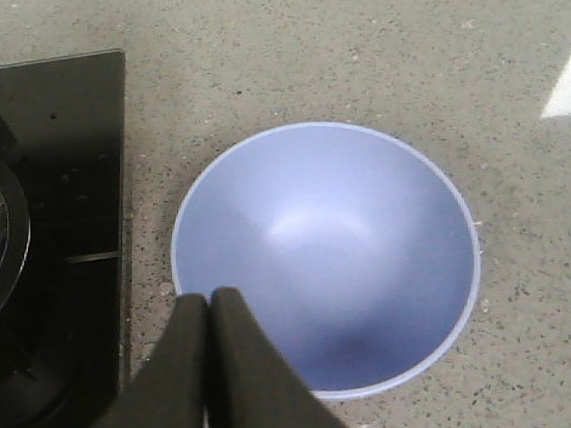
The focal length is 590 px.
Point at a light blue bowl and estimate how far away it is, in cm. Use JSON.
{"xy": [344, 238], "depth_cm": 36.6}
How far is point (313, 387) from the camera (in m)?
0.271
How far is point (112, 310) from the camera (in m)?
0.366
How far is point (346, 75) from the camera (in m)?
0.450
